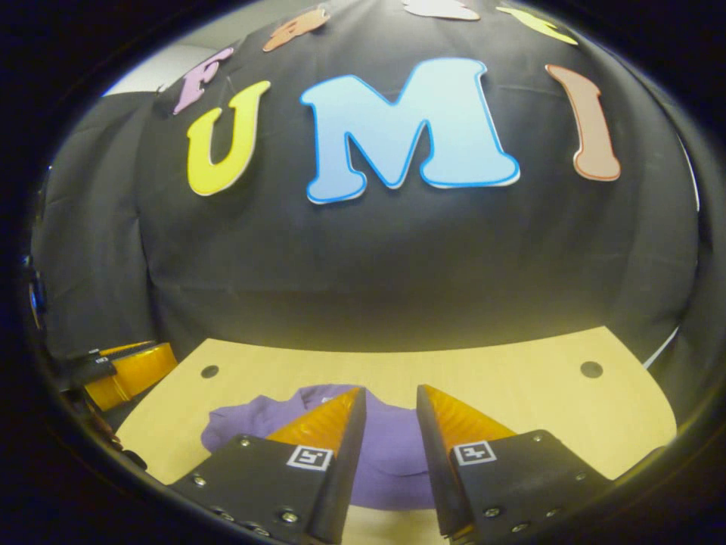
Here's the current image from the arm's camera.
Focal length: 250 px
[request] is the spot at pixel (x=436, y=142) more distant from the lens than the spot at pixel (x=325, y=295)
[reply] No
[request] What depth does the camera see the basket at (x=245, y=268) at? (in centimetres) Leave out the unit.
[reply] Not visible
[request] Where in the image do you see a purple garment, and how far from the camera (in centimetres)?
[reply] (x=389, y=455), 23.3 cm
